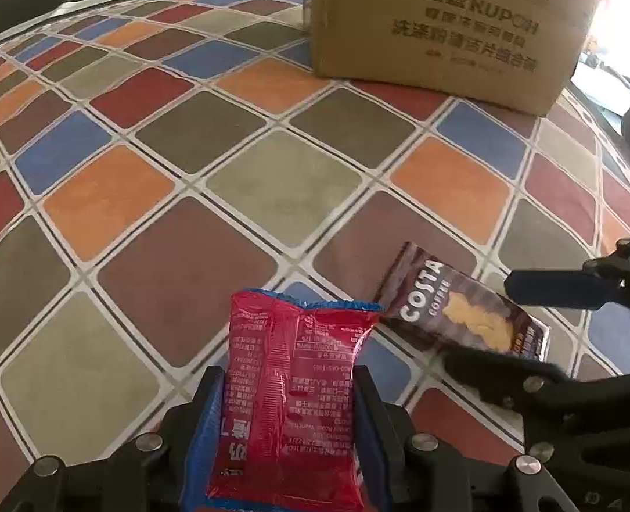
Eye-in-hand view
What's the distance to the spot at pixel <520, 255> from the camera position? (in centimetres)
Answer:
18.3 centimetres.
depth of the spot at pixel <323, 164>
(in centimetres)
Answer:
20.1 centimetres.
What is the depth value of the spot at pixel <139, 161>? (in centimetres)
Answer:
19.2 centimetres.
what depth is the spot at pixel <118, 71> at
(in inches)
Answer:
10.1 inches.
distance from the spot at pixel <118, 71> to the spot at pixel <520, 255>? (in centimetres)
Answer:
34.5 centimetres.
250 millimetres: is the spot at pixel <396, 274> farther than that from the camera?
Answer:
No.
